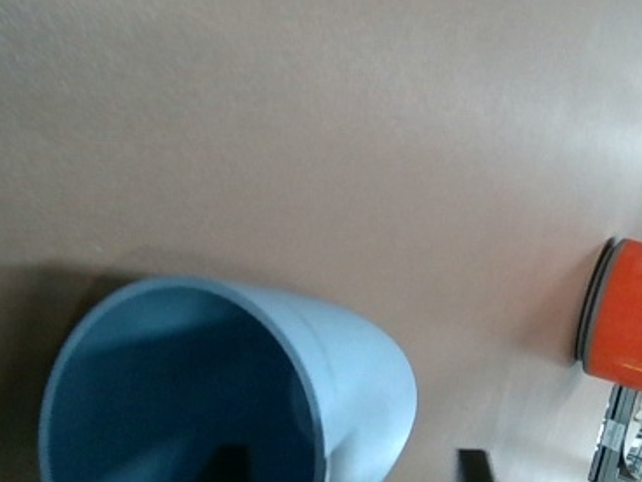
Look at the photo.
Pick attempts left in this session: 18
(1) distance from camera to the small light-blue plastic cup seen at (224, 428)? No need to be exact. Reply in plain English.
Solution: Approximately 0.22 meters.
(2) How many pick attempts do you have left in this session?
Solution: I have 18 pick attempts left.
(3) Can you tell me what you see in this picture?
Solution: A light-blue cup is on a plain brownish surface, with an orange-red object with a dark rim partly in view at the right edge and dark gripper tips at the bottom.
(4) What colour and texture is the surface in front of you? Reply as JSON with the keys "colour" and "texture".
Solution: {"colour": "beige-brown", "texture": "smooth"}
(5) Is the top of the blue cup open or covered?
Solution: The blue cup's top is open.
